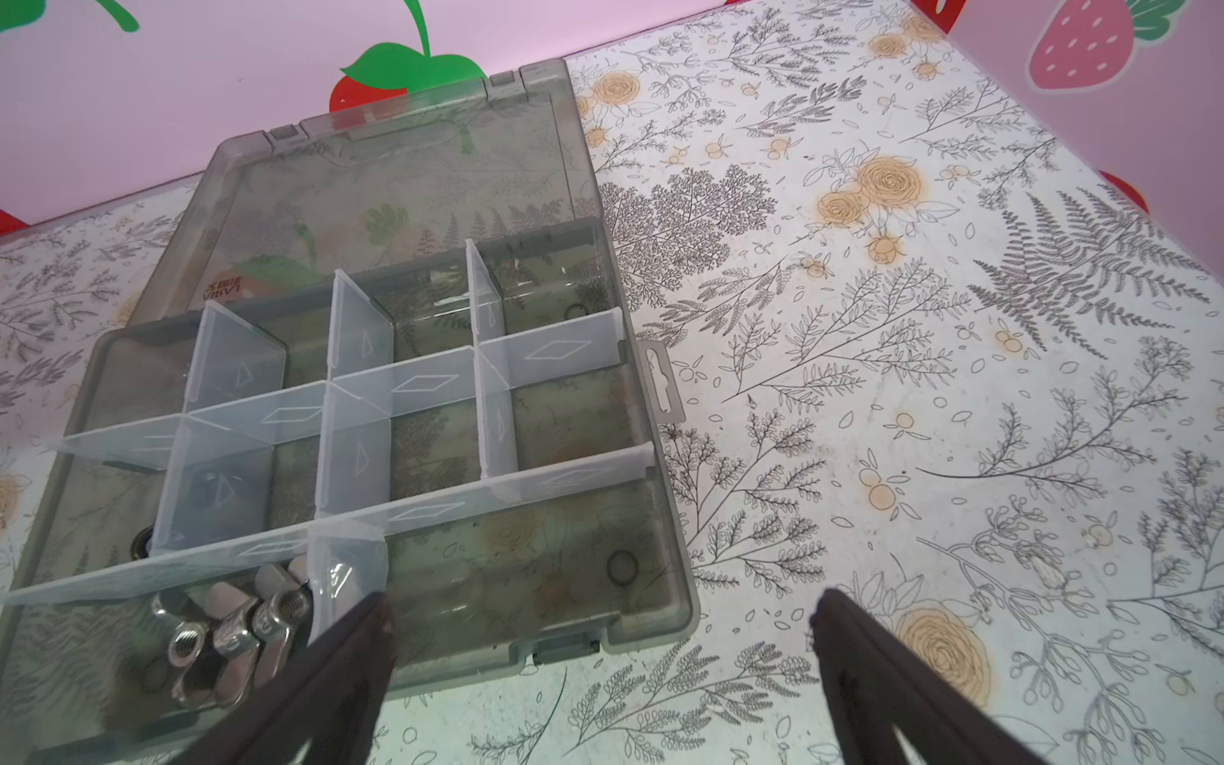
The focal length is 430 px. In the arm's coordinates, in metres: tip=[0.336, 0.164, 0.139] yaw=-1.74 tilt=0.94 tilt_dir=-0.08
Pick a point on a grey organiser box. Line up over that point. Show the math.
Grey organiser box: pixel (401, 418)
Where the gripper would land: (634, 611)
Offset right in the picture ≈ -0.136 m
Offset up in the picture ≈ 0.097 m
Picture right, in the arm's axes = (cos(yaw), sin(yaw)) = (cos(-1.74), sin(-1.74)) = (-0.168, -0.986)
Picture up, in the arm's axes = (-sin(yaw), cos(yaw)) = (0.986, -0.168)
Move = offset right × picture right + offset up × picture up = -0.136 × (-0.168, -0.986) + 0.097 × (0.986, -0.168) = (0.118, 0.118) m
Target = tip + move = (0.336, 0.164) + (0.118, 0.118) = (0.454, 0.282) m
Length of the move = √(0.118² + 0.118²) = 0.167 m
Lined up already (within 0.02 m)? 0.167 ≥ 0.02, so no
